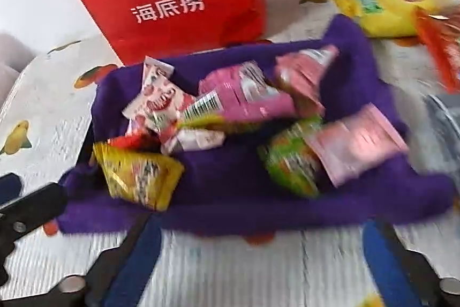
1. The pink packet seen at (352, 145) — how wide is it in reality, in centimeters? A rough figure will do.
Around 5 centimeters
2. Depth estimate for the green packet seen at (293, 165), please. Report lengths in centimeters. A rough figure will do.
Around 27 centimeters
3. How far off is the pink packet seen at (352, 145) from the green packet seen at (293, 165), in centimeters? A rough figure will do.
Around 5 centimeters
